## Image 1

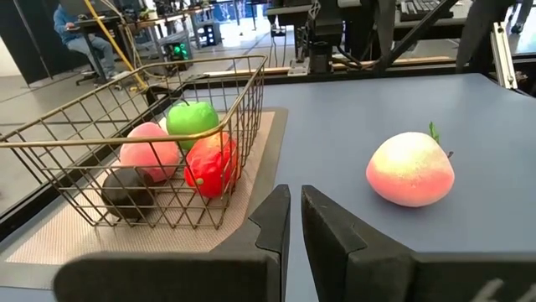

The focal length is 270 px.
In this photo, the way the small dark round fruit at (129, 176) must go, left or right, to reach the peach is right.
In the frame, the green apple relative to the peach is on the left.
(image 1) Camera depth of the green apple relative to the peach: farther.
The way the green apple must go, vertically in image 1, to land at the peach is down.
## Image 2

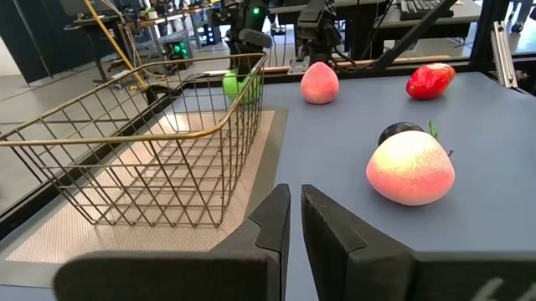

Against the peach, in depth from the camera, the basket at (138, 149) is farther.
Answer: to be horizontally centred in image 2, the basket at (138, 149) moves right.
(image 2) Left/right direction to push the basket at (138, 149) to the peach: right.
